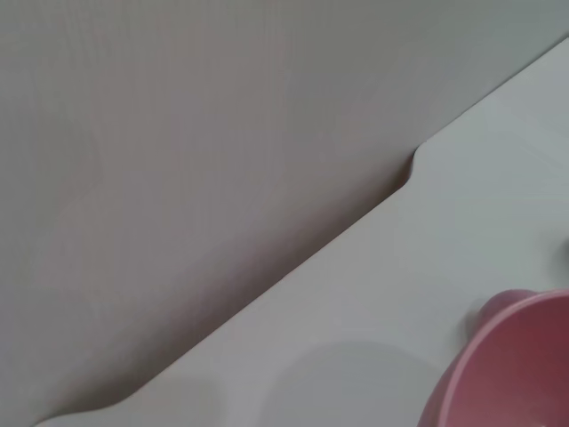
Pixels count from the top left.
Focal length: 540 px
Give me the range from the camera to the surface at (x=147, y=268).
33.3 centimetres or so.
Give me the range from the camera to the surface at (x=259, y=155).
34.5 centimetres or so.
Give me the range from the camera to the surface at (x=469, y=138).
54.7 centimetres or so.
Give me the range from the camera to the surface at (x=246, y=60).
28.3 centimetres or so.
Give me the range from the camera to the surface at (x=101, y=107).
23.4 centimetres or so.
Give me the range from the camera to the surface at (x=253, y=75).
29.3 centimetres or so.
